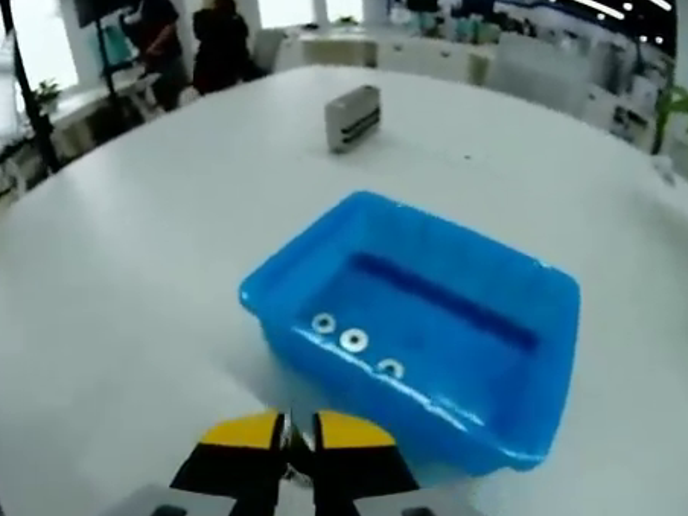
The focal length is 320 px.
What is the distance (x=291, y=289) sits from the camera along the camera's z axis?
0.197 m

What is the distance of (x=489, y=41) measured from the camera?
354.4 cm

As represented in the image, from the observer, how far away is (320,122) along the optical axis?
0.501 meters

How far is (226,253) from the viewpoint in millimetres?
262

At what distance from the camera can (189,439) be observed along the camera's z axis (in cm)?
14.5

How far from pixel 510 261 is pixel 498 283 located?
0.062 ft

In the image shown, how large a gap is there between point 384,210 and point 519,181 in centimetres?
25.1

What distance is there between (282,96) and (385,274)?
1.938 feet

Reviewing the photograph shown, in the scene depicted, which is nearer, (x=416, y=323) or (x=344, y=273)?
(x=416, y=323)

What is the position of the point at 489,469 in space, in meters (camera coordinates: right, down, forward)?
(0.073, 0.098, 0.118)

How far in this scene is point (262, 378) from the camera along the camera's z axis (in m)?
0.179

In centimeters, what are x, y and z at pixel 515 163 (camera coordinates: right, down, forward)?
(24.6, -13.0, 39.9)

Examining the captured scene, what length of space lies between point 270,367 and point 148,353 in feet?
0.289

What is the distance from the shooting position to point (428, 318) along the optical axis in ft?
0.692

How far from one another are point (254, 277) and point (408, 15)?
5.053m

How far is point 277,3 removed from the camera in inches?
140.25

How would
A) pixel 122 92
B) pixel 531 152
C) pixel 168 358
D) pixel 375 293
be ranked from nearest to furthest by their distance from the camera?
1. pixel 168 358
2. pixel 375 293
3. pixel 531 152
4. pixel 122 92

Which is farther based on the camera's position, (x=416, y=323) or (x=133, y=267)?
(x=133, y=267)

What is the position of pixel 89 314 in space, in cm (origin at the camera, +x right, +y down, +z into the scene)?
(-21.0, 4.9, 20.5)

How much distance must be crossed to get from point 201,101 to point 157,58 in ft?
4.684

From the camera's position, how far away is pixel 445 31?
3.853m

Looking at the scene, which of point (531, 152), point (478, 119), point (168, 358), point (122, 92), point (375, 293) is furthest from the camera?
point (122, 92)
